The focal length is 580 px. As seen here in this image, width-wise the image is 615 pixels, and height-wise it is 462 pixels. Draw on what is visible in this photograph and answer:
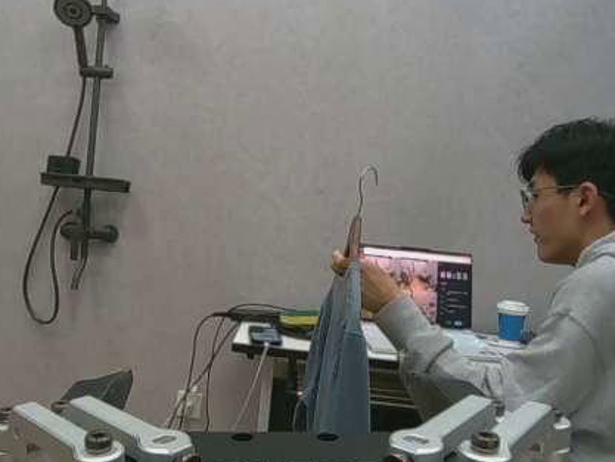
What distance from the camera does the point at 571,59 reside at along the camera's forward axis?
1910mm

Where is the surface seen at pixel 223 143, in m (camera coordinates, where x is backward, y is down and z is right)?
(-1.891, -0.283, -0.277)

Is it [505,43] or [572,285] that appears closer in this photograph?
[572,285]

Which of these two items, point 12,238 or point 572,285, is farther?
point 12,238

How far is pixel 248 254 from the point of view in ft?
6.236

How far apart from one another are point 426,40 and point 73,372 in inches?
62.82

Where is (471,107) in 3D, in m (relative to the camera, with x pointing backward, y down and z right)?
(-1.907, -0.389, 0.509)

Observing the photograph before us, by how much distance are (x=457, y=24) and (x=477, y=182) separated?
0.499 m

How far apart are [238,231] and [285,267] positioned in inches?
7.72

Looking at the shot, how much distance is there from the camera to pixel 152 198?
189.0cm

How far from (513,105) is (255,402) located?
1.247 m

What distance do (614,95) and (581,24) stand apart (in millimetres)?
241

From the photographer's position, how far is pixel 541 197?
1.085 meters

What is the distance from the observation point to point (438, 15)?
6.226ft

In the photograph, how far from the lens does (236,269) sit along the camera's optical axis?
1900 mm

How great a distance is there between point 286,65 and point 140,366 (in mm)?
1106

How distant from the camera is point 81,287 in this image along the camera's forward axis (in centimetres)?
189.0

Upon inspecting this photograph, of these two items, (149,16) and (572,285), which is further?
(149,16)

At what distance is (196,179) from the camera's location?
6.205 ft

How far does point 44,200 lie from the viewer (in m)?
1.880

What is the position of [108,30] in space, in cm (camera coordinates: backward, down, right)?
(-187.6, -66.4, -65.8)
